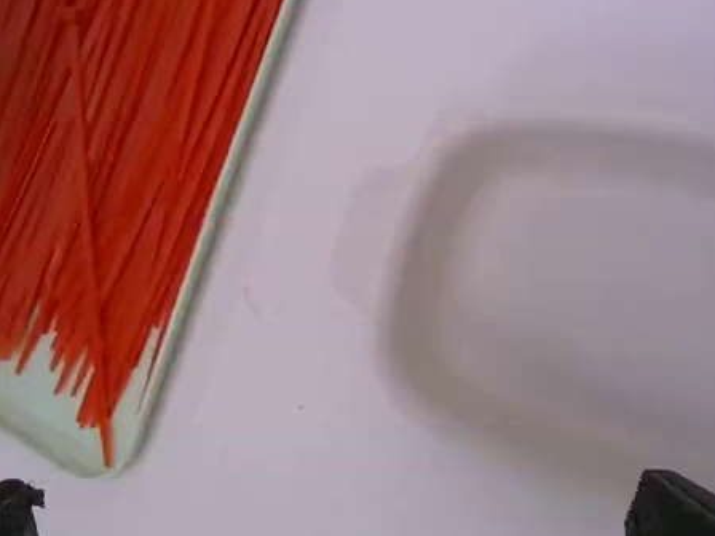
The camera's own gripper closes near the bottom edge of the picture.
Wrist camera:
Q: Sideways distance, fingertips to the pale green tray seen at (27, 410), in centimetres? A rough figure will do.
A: Left by 19 cm
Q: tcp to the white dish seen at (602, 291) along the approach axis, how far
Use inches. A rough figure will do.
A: ~7 in
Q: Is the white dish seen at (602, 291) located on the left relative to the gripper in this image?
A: No
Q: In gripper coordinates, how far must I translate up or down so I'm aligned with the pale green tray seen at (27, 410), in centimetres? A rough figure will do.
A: Down by 16 cm
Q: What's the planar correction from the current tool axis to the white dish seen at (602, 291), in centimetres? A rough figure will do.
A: Right by 11 cm, down by 5 cm
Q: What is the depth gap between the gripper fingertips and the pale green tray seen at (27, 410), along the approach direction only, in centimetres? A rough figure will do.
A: ~23 cm
